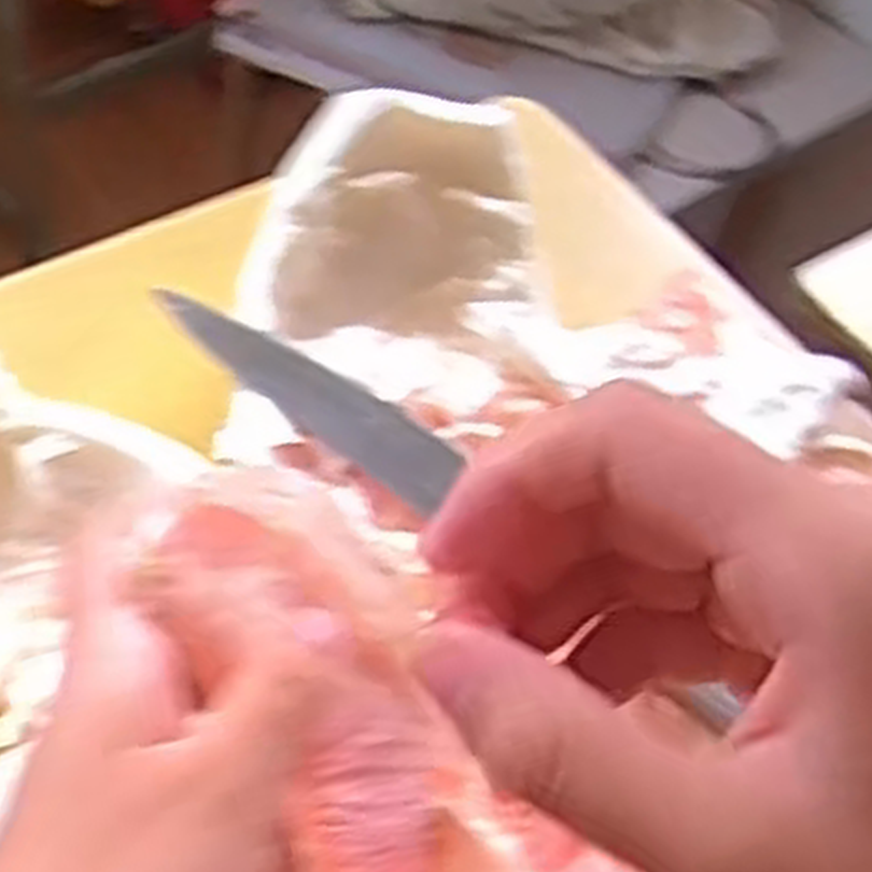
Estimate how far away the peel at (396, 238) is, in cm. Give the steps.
Endpoints: (236, 311), (552, 313)
True span ≈ 9.9 cm
Apparent span = √((552 - 236)² + (313 - 311)²) = 316 px
Focal length ≈ 1420 px
Distance = focal length · true span / apparent span = 1420 · 9.9 / 316 = 44.5 cm
